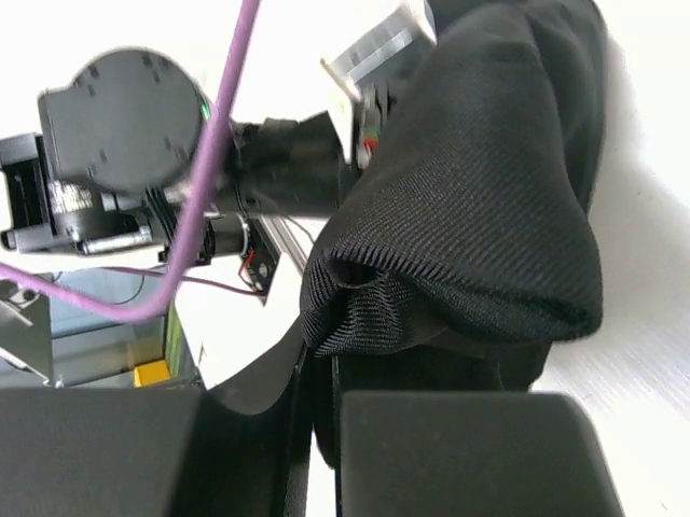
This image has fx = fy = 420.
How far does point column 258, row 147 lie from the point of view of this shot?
22.7 centimetres.

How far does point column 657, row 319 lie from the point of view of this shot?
21.3 centimetres.

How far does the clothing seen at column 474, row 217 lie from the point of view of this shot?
8.3 centimetres.

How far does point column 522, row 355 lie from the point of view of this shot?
19.9 centimetres.

